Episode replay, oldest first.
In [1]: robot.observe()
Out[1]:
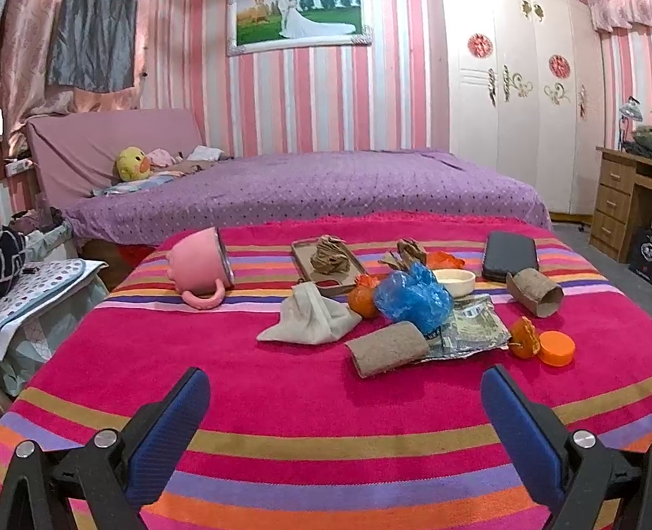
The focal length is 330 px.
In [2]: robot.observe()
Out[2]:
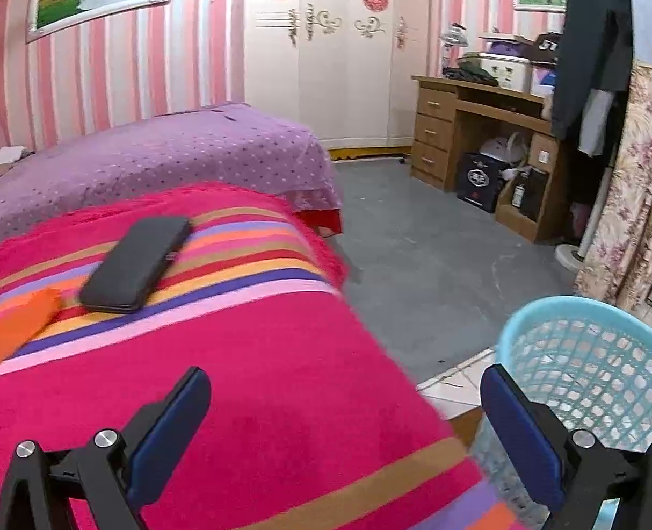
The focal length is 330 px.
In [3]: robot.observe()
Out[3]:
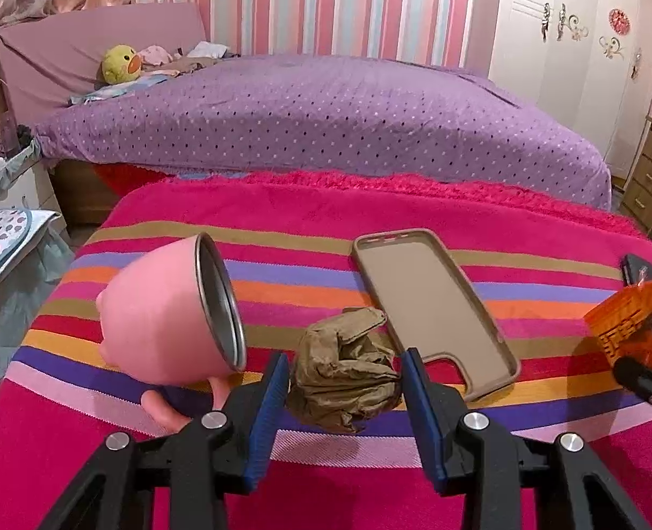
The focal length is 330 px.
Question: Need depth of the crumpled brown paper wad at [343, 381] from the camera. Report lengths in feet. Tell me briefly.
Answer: Maybe 0.3 feet.

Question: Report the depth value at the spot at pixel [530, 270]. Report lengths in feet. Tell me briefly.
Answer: Estimated at 0.8 feet.

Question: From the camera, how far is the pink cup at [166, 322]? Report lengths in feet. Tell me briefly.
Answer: Maybe 0.5 feet.

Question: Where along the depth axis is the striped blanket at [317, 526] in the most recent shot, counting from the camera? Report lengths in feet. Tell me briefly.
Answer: Estimated at 0.4 feet.

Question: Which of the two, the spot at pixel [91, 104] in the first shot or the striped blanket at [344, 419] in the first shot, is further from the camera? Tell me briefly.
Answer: The spot at pixel [91, 104] in the first shot, by depth.

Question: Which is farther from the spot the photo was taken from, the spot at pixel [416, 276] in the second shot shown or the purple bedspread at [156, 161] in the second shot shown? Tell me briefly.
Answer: My answer is the spot at pixel [416, 276] in the second shot shown.

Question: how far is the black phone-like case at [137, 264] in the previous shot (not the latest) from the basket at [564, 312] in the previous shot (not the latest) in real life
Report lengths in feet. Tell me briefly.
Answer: Somewhere around 1.4 feet.

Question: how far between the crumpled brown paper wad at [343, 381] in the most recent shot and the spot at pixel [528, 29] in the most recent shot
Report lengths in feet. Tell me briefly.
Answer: Estimated: 8.1 feet.

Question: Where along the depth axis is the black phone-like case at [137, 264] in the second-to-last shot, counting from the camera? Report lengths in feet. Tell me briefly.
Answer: The camera is 0.9 feet from the black phone-like case at [137, 264] in the second-to-last shot.

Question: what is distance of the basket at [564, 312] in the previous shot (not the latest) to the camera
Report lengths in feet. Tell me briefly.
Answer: It's roughly 0.9 feet from the lens.

